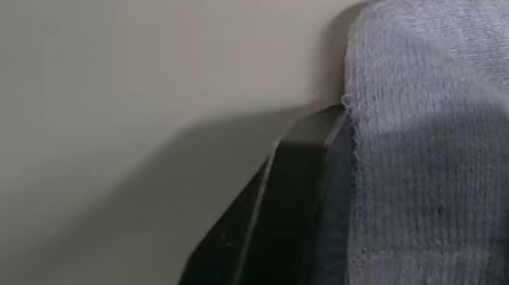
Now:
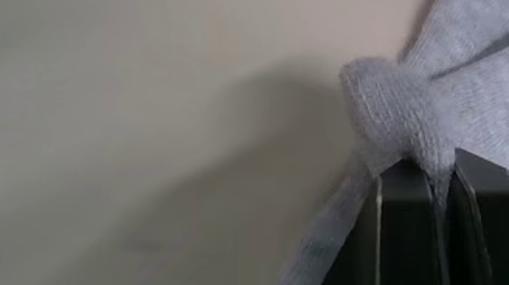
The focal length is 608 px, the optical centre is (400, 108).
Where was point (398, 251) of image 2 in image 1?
on the gripper
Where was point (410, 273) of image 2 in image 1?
on the gripper
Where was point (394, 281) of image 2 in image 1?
on the gripper
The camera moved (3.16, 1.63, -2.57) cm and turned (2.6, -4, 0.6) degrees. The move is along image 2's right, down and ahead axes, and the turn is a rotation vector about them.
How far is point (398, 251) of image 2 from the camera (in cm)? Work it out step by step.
Match in image 1: it moves with the camera, so can't triangulate
Estimated depth ≈ 6.8 cm
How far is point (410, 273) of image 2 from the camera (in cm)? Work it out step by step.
Match in image 1: it moves with the camera, so can't triangulate
Estimated depth ≈ 6.6 cm
